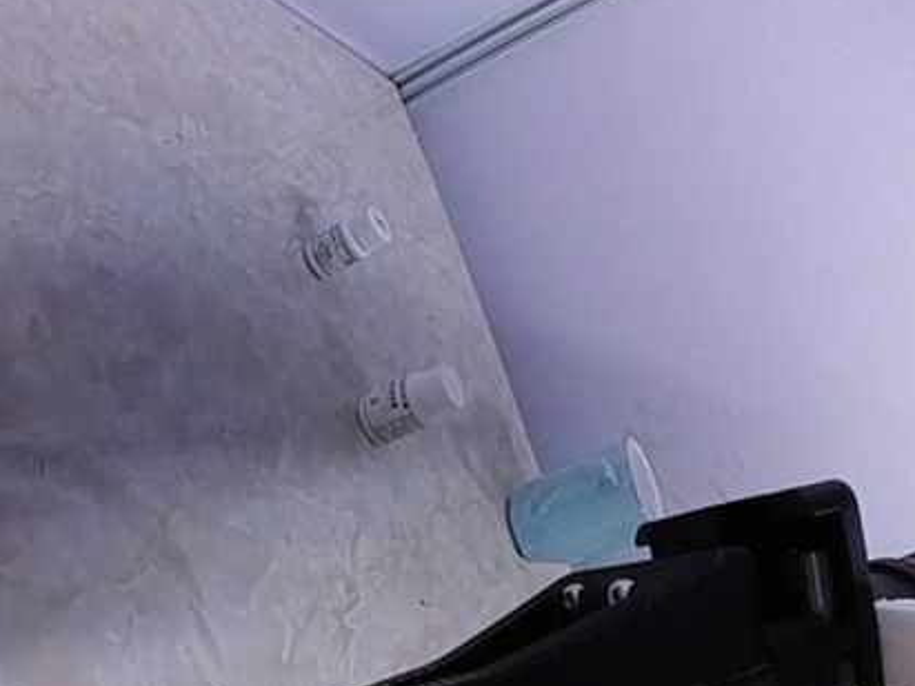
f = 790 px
Prompt: For someone standing across from the camera and looking straight back at it, is the pale blue mug to the right or left of the small white bottle at [414, 398]?
Response: left

Prompt: Suppose a coordinate system puts the pale blue mug at a lower x than the small white bottle at [414, 398]. Toward which image side, left or right, does x increase?
Response: left

